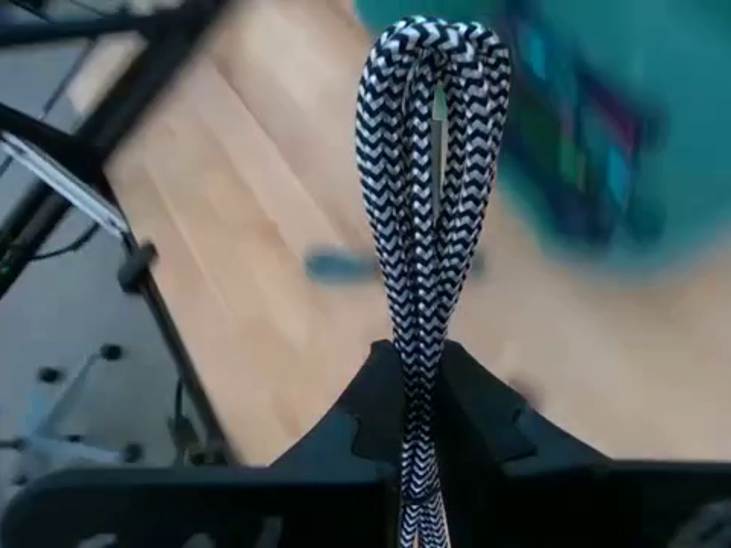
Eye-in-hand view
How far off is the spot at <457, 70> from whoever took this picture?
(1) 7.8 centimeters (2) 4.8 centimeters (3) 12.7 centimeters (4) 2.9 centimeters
(1)
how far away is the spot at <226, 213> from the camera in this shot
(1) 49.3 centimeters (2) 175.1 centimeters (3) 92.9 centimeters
(1)
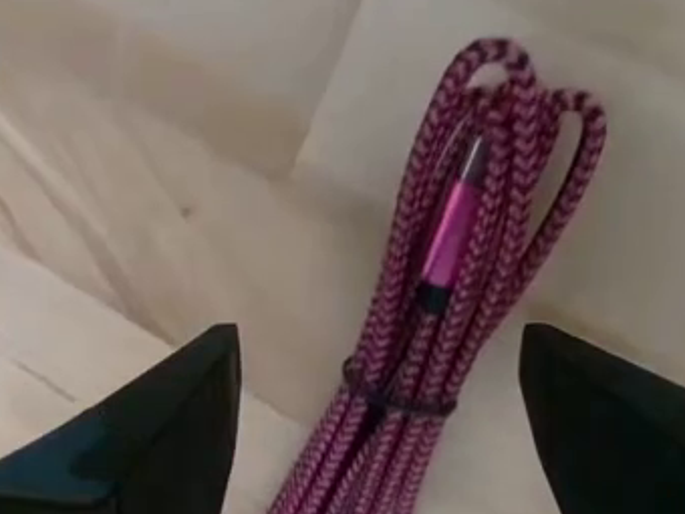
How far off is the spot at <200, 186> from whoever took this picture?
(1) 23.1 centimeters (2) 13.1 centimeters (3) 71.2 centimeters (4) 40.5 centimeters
(2)
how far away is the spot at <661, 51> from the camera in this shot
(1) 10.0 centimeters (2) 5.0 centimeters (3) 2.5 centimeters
(1)
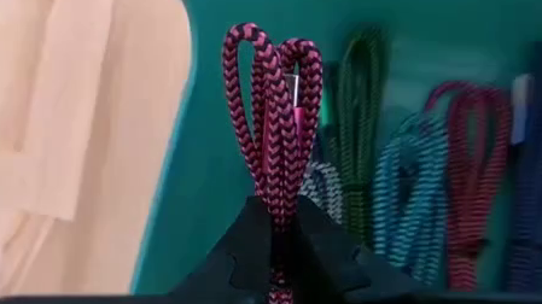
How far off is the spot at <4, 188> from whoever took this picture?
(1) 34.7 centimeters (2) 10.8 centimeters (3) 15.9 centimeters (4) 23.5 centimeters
(4)
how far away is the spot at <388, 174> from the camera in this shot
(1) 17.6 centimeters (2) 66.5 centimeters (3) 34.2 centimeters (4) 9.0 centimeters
(1)
